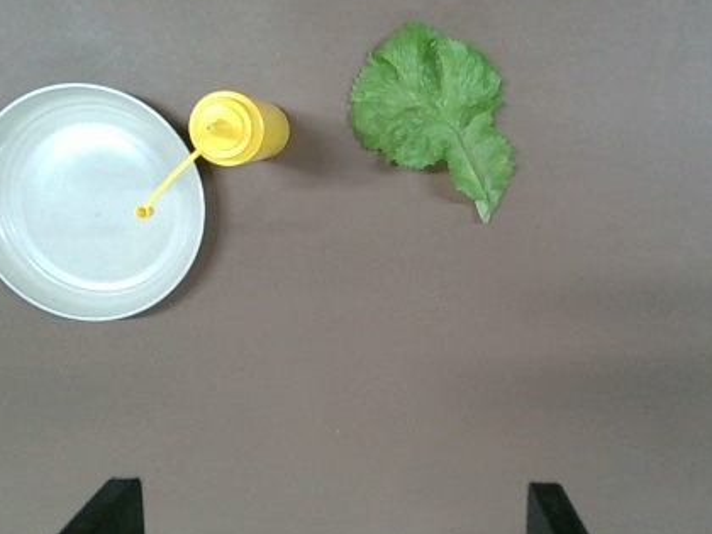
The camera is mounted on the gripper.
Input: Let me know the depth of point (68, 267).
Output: 583 millimetres
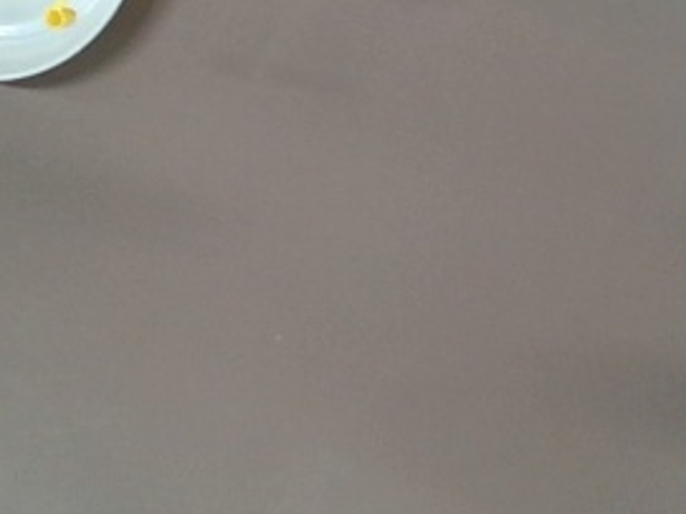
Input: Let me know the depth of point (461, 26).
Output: 496 millimetres
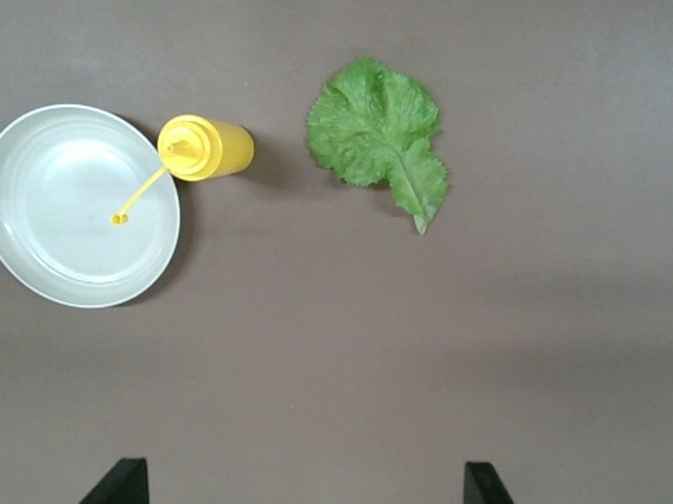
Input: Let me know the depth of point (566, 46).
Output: 506 millimetres
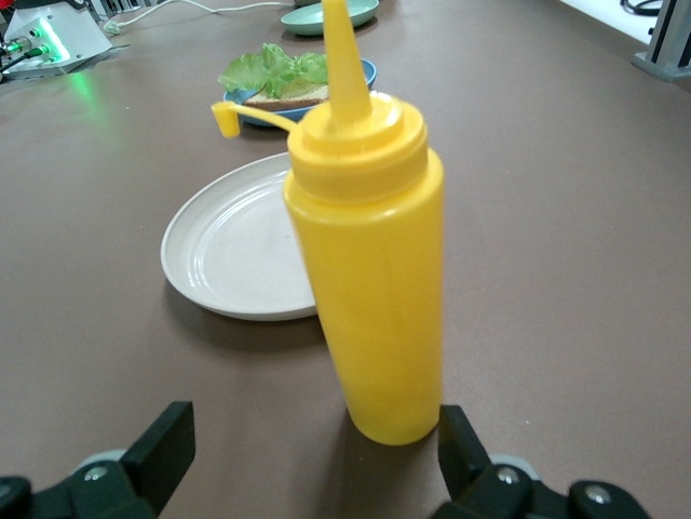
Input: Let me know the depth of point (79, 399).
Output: 243 millimetres
